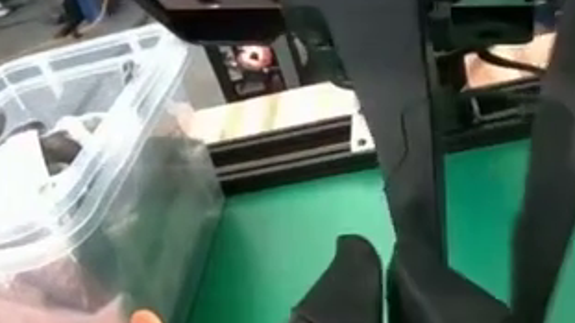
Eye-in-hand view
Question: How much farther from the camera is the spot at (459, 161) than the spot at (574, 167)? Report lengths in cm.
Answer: 39.4

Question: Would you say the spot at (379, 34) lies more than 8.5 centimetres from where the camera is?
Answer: Yes.

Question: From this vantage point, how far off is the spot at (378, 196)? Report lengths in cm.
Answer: 50.3

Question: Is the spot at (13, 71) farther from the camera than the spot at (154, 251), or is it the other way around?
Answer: spot at (13, 71)

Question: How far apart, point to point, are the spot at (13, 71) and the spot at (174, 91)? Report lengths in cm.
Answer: 16.6

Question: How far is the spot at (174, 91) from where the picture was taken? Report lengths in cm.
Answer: 47.0

